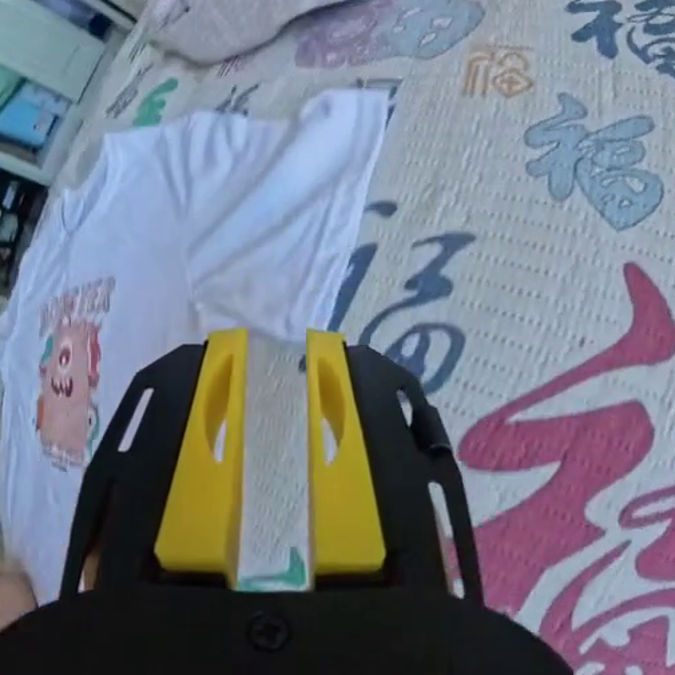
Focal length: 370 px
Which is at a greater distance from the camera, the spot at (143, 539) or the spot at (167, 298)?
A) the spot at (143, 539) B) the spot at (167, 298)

B

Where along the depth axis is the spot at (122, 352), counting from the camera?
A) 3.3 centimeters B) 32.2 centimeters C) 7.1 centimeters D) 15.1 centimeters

B

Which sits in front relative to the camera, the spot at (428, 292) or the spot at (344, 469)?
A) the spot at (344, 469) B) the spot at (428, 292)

A

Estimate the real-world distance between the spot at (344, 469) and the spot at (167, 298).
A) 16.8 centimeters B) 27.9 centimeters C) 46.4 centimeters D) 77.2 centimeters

B

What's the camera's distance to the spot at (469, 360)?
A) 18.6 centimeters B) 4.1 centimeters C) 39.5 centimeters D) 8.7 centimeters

A

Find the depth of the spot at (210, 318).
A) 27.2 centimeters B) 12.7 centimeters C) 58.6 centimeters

A

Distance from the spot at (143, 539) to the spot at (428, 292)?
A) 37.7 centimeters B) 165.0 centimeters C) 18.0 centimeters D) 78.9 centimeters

C

